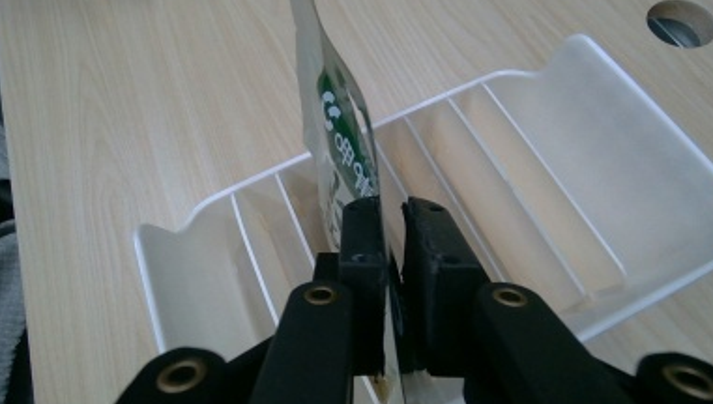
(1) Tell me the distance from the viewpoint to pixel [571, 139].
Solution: 23.9 cm
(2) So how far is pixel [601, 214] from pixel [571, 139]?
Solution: 4.9 cm
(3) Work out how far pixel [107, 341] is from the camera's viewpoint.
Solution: 25.2 cm
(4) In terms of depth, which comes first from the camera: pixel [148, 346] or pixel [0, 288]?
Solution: pixel [148, 346]
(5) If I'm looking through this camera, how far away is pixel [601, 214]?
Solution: 24.5 cm
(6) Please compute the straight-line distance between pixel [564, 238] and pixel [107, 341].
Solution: 29.1 cm
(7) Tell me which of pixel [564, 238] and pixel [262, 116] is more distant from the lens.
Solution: pixel [262, 116]
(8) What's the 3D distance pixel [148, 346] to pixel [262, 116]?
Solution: 17.4 cm
